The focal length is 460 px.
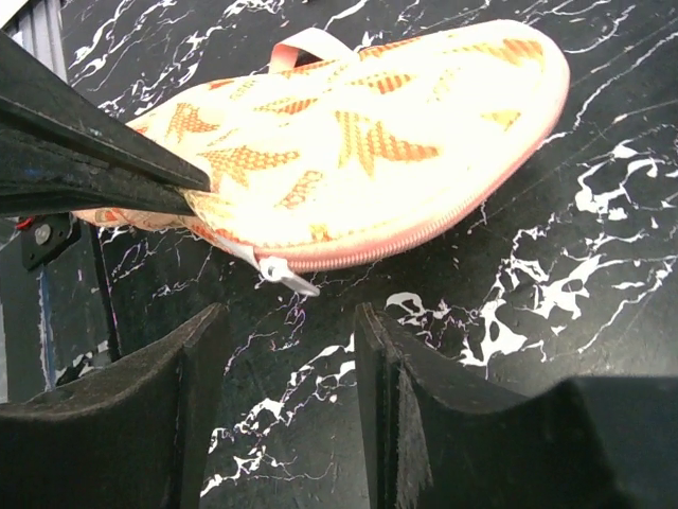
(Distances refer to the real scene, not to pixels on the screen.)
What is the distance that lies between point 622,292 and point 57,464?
23.5 cm

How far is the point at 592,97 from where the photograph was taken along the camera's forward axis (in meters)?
0.253

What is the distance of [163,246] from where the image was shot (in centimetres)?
35.2

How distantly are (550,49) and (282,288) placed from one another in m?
0.197

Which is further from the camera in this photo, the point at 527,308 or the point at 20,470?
the point at 527,308

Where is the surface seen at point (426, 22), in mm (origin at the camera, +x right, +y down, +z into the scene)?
(59, -156, 314)

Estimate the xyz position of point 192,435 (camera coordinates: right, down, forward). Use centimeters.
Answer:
(-3.2, 4.0, 9.9)

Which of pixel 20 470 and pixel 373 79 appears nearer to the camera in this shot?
pixel 20 470

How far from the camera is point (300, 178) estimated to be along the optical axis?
0.137 metres

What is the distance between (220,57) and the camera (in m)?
0.396

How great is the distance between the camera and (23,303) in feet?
1.329

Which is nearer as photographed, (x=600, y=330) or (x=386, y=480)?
(x=386, y=480)

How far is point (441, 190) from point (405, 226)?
14 mm

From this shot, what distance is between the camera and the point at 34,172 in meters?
0.102

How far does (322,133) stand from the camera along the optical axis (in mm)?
152

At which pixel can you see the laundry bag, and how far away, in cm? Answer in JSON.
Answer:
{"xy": [363, 137], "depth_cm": 14.4}

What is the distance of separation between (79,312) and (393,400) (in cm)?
36.2

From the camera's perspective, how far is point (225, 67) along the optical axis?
1.274ft
